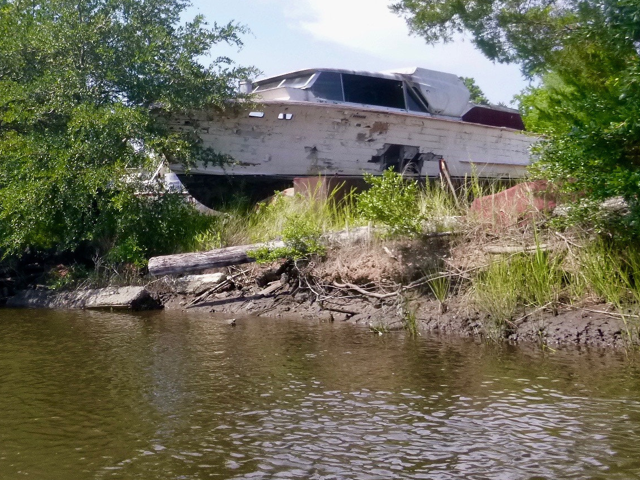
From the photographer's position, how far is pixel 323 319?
878 centimetres

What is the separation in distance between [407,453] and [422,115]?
34.3ft

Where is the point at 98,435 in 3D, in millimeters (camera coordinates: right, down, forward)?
(-1369, 1208, 4189)

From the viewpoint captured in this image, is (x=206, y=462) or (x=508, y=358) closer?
(x=206, y=462)

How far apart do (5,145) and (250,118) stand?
4329 millimetres

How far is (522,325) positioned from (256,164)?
6746mm

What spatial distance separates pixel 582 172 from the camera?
22.3 feet

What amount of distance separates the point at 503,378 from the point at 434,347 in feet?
4.60

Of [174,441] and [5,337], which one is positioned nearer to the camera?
[174,441]

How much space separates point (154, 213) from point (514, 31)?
6409 millimetres

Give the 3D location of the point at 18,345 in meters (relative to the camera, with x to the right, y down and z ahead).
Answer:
(-3.26, 1.14, 7.24)

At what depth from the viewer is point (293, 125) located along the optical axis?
12560mm

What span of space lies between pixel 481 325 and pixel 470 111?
29.3 feet

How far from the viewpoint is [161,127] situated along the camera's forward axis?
11776 millimetres

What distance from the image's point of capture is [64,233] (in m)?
11.6

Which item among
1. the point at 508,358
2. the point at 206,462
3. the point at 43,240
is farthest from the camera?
the point at 43,240

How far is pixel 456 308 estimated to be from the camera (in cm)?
796

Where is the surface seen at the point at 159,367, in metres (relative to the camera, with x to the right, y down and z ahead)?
(-1.43, 1.13, 6.05)

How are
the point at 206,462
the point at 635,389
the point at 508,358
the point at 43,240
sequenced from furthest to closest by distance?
the point at 43,240 → the point at 508,358 → the point at 635,389 → the point at 206,462

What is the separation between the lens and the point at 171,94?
11.6 metres

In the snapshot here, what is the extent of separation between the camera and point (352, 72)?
13139mm

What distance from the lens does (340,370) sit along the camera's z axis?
5.90 metres
